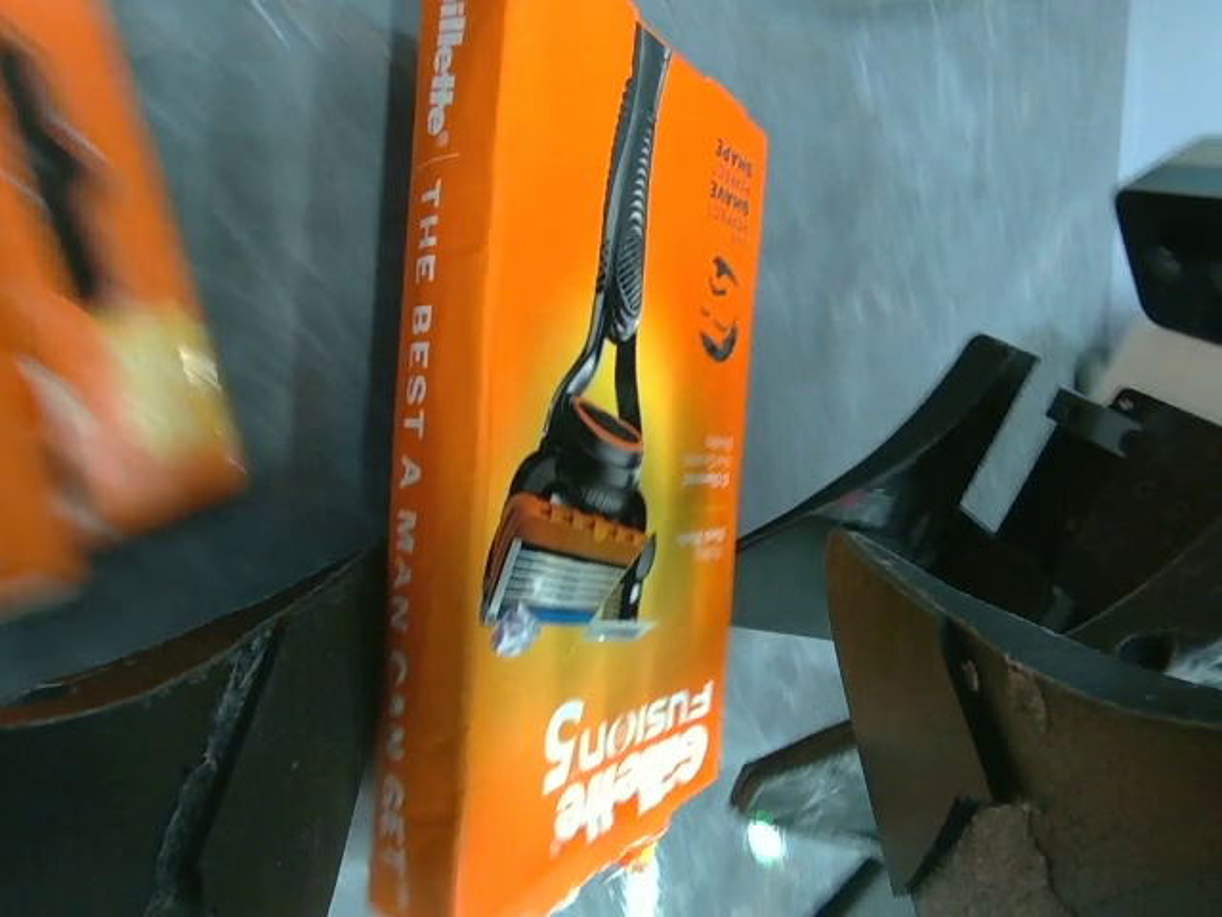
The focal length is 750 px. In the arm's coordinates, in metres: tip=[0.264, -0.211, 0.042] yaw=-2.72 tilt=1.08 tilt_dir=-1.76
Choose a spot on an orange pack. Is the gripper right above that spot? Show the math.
Orange pack: pixel (587, 176)
Going straight down, the gripper lands at: (610, 554)
Gap right in the picture ≈ -0.007 m
Gap up in the picture ≈ 0.071 m
Picture right, in the arm's axes = (cos(yaw), sin(yaw)) = (cos(-2.72), sin(-2.72)) = (-0.912, -0.409)
Picture up, in the arm's axes = (-sin(yaw), cos(yaw)) = (0.409, -0.912)
Move = gap right * picture right + gap up * picture up = -0.007 * (-0.912, -0.409) + 0.071 * (0.409, -0.912) = (0.035, -0.062) m
Target = tip + move = (0.264, -0.211) + (0.035, -0.062) = (0.299, -0.273) m
Length of the move = sqrt(0.035^2 + (-0.062)^2) = 0.071 m
Lined up (within 0.02 m)? 0.071 >= 0.02, so no
